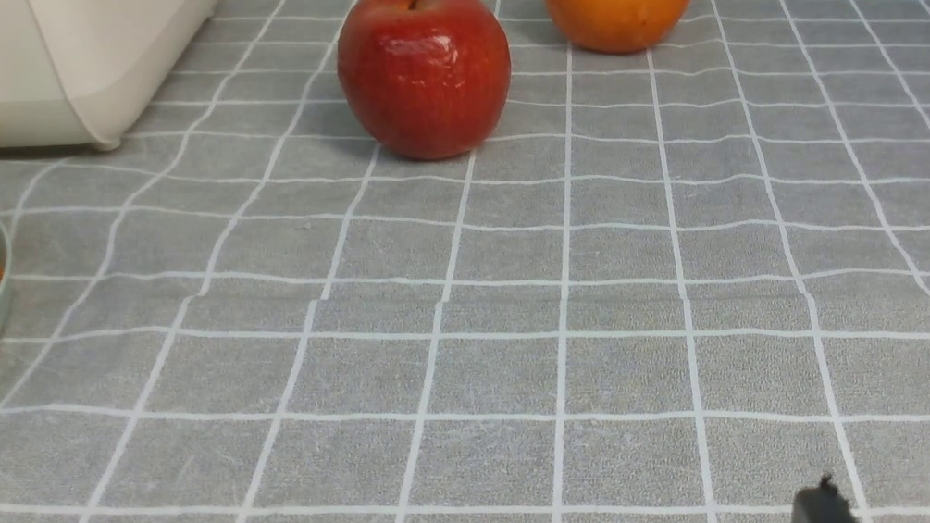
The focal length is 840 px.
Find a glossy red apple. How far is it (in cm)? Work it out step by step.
Position in the image: (423, 44)
Endpoints: (339, 78), (510, 78)
Size in pixels = 510 - 339 = 171 px
Physical size: about 8.2 cm
Depth = focal length * physical size / size in pixels = 840 * 8.2 / 171 = 40.3 cm
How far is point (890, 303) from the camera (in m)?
0.348
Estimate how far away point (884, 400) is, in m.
0.306
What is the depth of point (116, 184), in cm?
41.0
